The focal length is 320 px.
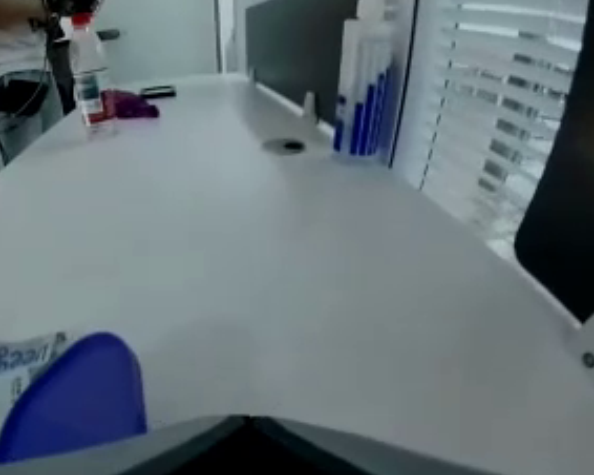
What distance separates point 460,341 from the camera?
20.7 centimetres

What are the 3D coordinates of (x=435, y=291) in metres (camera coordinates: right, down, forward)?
(0.112, 0.042, 0.248)

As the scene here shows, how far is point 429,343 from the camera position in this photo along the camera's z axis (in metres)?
0.204

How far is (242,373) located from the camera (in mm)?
176

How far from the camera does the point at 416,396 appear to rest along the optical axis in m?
0.172

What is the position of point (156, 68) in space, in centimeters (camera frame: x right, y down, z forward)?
(-97.0, -122.5, 197.8)

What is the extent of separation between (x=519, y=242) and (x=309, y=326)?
211 mm

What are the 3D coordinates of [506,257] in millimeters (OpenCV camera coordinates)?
(213, 18, 298)

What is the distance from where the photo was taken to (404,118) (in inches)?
16.23

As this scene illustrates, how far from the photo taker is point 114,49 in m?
1.830

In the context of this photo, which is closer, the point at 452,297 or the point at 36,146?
the point at 452,297

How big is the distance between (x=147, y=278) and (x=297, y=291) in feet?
0.391

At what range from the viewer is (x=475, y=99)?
12.38 inches

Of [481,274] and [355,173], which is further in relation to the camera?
[355,173]

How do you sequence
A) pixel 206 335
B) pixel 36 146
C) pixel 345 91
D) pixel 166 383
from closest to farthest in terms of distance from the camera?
1. pixel 166 383
2. pixel 206 335
3. pixel 345 91
4. pixel 36 146

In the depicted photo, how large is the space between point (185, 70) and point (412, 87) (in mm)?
2138

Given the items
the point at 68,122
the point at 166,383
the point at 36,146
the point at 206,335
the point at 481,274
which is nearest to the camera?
the point at 166,383

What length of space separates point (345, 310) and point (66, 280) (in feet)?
0.744

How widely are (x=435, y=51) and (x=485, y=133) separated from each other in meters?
0.120

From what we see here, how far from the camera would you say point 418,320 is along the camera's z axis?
8.66 inches

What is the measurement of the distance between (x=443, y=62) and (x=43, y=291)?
475 mm

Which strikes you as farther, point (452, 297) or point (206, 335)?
point (452, 297)

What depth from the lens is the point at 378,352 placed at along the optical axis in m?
0.196
